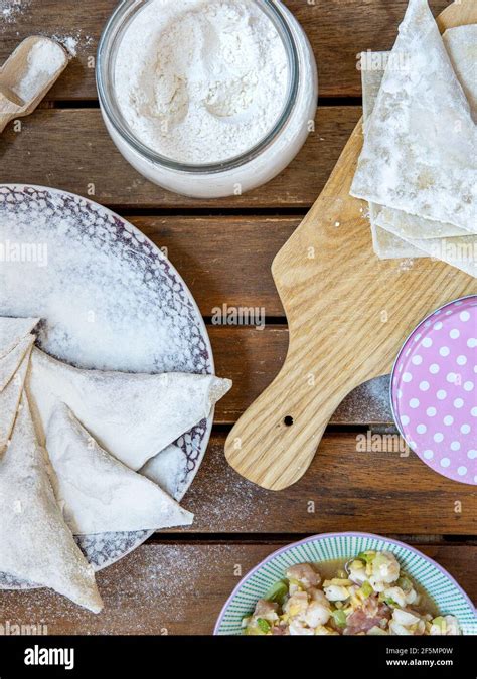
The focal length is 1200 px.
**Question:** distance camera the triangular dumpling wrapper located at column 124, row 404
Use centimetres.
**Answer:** approximately 79.7 cm

